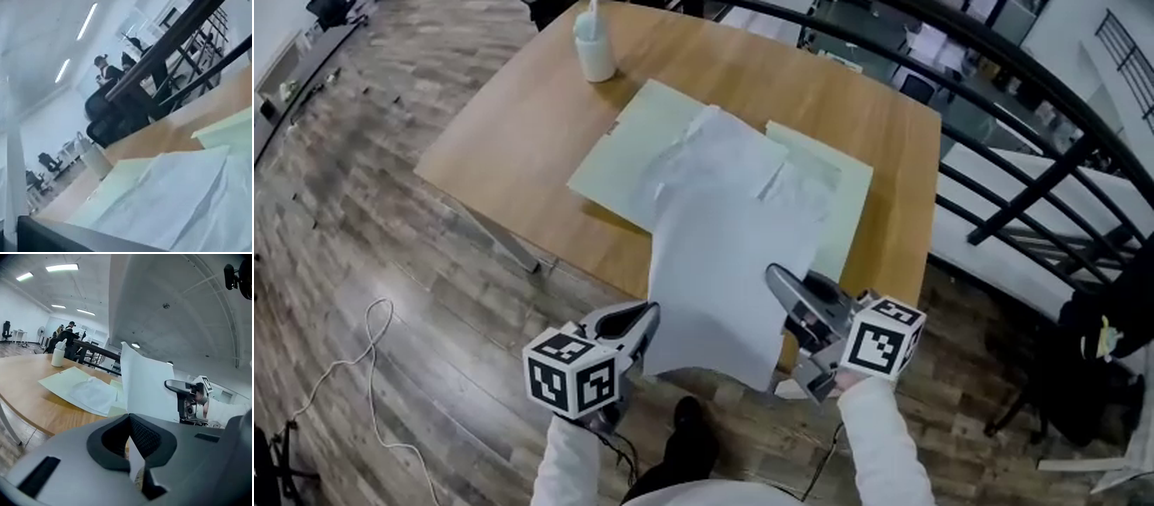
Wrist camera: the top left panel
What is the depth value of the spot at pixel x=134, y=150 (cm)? 79.9 cm
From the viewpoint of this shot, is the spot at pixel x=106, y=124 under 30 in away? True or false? false
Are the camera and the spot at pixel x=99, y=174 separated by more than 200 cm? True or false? false
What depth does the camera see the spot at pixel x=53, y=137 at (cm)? 530.5 cm
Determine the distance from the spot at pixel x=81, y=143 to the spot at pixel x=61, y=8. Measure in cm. 418.6 cm
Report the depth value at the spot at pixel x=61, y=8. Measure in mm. 3637 mm
